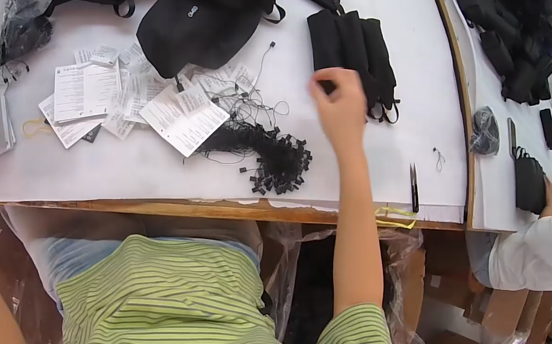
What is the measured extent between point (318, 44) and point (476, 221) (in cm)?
60.7

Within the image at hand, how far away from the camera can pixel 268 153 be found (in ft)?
1.425

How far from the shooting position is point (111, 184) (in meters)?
0.351

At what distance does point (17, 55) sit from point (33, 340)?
735 mm

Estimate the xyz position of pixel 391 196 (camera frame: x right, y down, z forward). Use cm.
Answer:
(23.7, 4.3, 55.1)

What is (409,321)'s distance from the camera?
0.857 metres

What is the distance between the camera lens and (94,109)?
1.109ft

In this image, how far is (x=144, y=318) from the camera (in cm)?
27.2

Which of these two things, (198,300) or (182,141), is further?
(182,141)

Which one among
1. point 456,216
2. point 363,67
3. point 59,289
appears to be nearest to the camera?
point 59,289

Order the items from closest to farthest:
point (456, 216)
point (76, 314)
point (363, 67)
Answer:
point (76, 314) → point (363, 67) → point (456, 216)

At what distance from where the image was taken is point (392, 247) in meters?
0.978

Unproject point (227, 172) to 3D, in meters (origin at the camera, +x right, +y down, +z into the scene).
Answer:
(-0.071, 0.001, 0.420)

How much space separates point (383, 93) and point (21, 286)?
3.114 feet

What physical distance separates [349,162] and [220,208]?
0.197 meters

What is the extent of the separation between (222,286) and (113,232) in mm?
218

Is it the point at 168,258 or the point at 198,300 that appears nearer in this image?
the point at 198,300

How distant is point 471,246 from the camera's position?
3.065 ft

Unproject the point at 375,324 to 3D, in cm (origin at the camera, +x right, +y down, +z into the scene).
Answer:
(12.5, 17.1, 28.9)

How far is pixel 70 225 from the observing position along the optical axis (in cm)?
38.9

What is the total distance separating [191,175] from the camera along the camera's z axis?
1.306 feet

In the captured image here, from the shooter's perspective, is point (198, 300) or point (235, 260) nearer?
point (198, 300)

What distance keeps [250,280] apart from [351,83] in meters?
0.338
